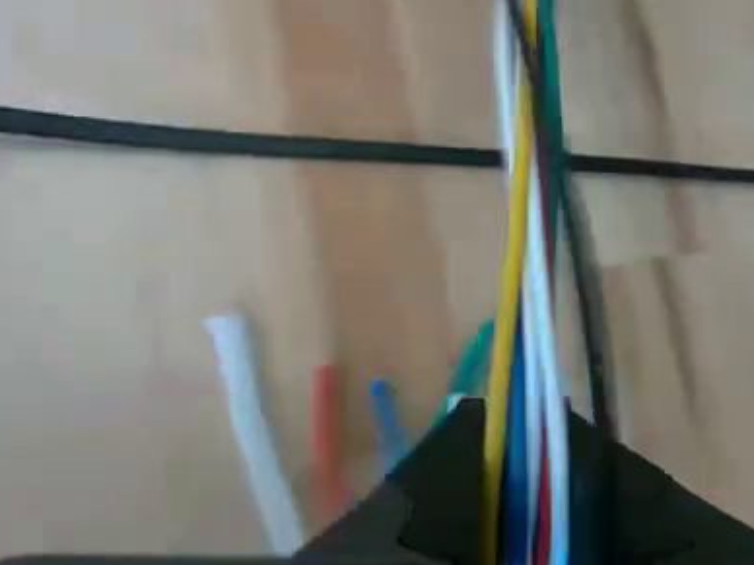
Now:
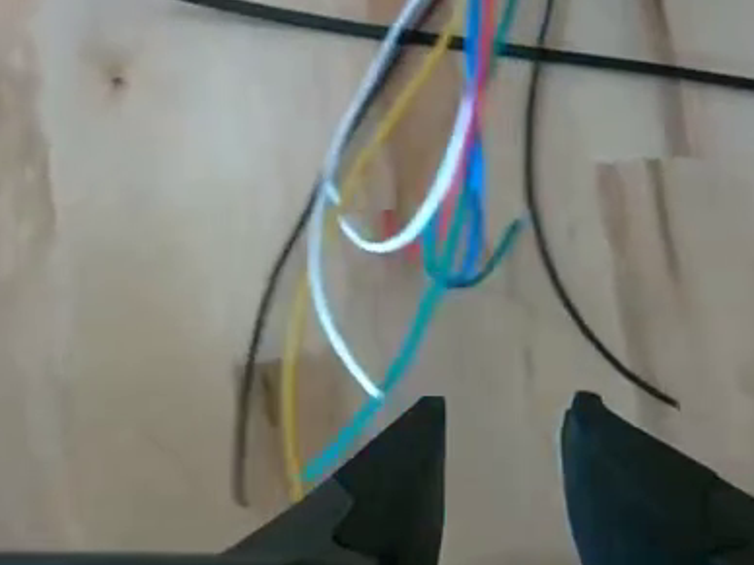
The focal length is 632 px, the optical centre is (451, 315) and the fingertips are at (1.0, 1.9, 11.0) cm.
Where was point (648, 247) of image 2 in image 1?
[658, 350]
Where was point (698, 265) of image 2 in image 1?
[711, 369]
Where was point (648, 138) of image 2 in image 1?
[652, 235]
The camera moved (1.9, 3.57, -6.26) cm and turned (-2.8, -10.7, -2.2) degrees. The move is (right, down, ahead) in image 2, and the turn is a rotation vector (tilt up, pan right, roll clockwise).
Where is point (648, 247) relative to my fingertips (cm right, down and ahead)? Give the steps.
Same point in image 1: (658, 350)
Lens distortion: small
With the camera's turn undone = (658, 350) rotated by (2.8, 10.7, 2.2) degrees = (797, 332)
Parallax in x = 797 - 648 = 149 px
Pixels from centre = 797 - 451 = 346 px
Depth = (focal length · move right - pixels from centre · move ahead) / parallax = (632 · 1.9 - 346 · (-6.26)) / 149 = (1200.8 - (-2165.96)) / 149 = 3366.76 / 149 = 22.6 cm
Right of the camera = (x - centre x) · depth / focal length = (648 - 451) · 22.6 / 632 = 7.0 cm
Down from the camera = (y - centre y) · depth / focal length = (247 - 315) · 22.6 / 632 = -2.4 cm
Offset = (right, down, depth) - fingertips = (7.0, -2.4, 22.6) - (1.0, 1.9, 11.0) = (6.0, -4.3, 11.6) cm
Between the fingers? no
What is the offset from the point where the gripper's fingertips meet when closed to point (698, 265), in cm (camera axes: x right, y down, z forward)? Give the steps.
Same point in image 1: (711, 369)
Lens distortion: small
With the camera's turn undone = (711, 369) rotated by (2.8, 10.7, 2.2) degrees = (859, 355)
Parallax in x = 859 - 698 = 161 px
Pixels from centre = 859 - 451 = 408 px
Depth = (focal length · move right - pixels from centre · move ahead) / parallax = (632 · 1.9 - 408 · (-6.26)) / 161 = (1200.8 - (-2554.08)) / 161 = 3754.88 / 161 = 23.3 cm
Right of the camera = (x - centre x) · depth / focal length = (698 - 451) · 23.3 / 632 = 9.1 cm
Down from the camera = (y - centre y) · depth / focal length = (265 - 315) · 23.3 / 632 = -1.8 cm
Offset = (right, down, depth) - fingertips = (9.1, -1.8, 23.3) - (1.0, 1.9, 11.0) = (8.1, -3.7, 12.3) cm
Between the fingers? no
